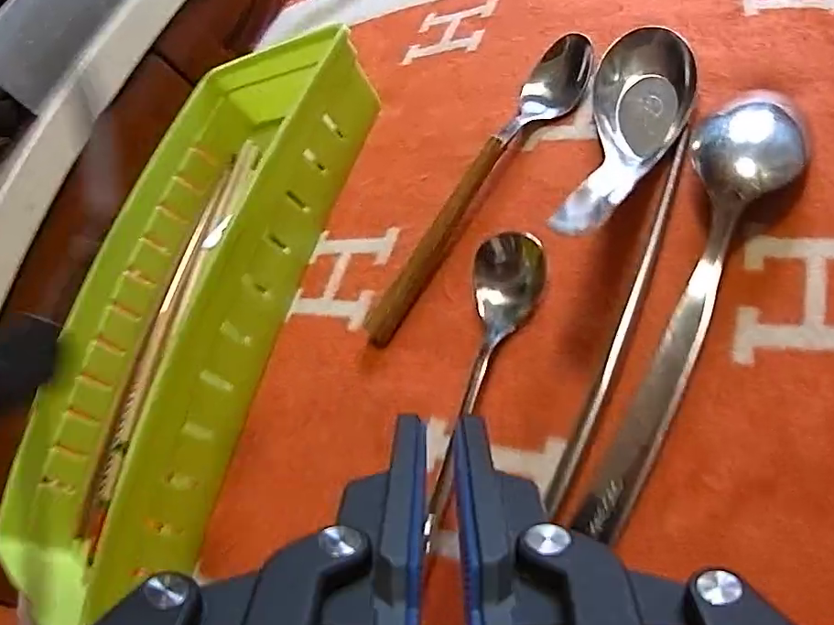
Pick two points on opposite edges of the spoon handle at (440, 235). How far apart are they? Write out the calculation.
Physical size ≈ 8.9 cm
Edge pixels: (370, 341), (505, 137)
Size in the image = √((505 - 370)² + (341 - 137)²) = 245 px
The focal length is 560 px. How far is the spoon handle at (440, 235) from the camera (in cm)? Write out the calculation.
Distance from the camera = focal length × physical size / size in the image = 560 × 8.9 / 245 = 20.3 cm
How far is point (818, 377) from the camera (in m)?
0.120
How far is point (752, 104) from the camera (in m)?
0.159
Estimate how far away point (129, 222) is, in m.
0.267
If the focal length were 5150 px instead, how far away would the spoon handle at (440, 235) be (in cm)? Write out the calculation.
Distance from the camera = focal length × physical size / size in the image = 5150 × 8.9 / 245 = 187.1 cm
